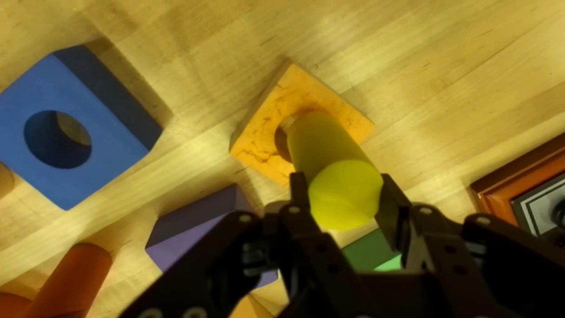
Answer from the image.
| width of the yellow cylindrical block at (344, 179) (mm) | 30 |
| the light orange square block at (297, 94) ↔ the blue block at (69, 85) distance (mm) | 131 |
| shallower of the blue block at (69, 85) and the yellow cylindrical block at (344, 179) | yellow cylindrical block |
